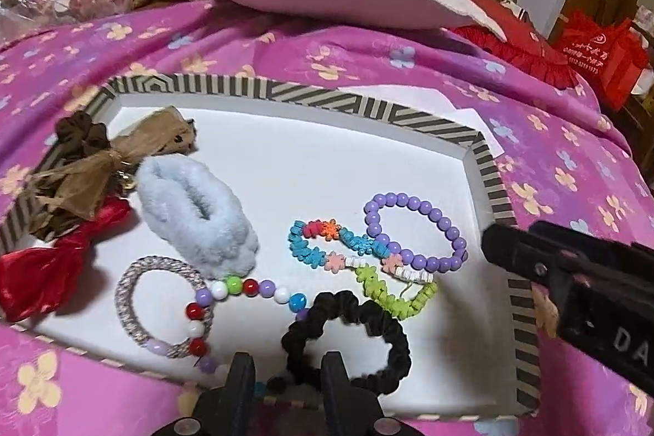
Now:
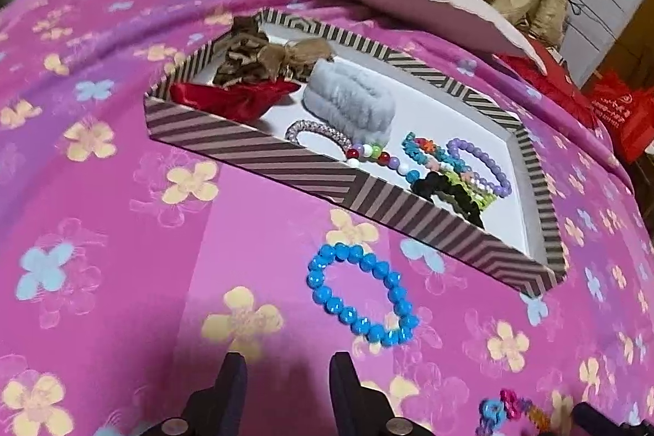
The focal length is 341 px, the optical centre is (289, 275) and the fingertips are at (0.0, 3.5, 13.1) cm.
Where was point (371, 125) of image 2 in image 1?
[209, 261]
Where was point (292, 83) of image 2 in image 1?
[123, 204]
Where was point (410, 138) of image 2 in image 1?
[297, 231]
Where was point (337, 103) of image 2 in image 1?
[169, 229]
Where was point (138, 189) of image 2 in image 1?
out of view
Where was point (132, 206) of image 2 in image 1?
out of view
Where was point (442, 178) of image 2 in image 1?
[340, 298]
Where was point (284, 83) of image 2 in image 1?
[115, 206]
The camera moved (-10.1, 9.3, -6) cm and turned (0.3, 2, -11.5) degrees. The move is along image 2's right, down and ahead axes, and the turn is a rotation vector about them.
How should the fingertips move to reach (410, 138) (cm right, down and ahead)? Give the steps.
Match in image 1: (297, 231)
Lens distortion: too large to triangulate
Depth by eye ≈ 26.3 cm
Right of the camera ≈ 10.4 cm
Down from the camera ≈ -11.8 cm
From the fingertips = (right, down, depth) − fingertips = (10.4, -11.8, 26.3) − (0.0, 3.5, 13.1) = (10.4, -15.3, 13.2) cm
Would the fingertips close on that exact spot? no
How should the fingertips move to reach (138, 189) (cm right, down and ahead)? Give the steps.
Match in image 1: out of view, so can't triangulate
Depth by eye ≈ 19.6 cm
Right of the camera ≈ -9.6 cm
Down from the camera ≈ -5.5 cm
From the fingertips = (right, down, depth) − fingertips = (-9.6, -5.5, 19.6) − (0.0, 3.5, 13.1) = (-9.6, -9.0, 6.5) cm
Would the fingertips close on that exact spot? no
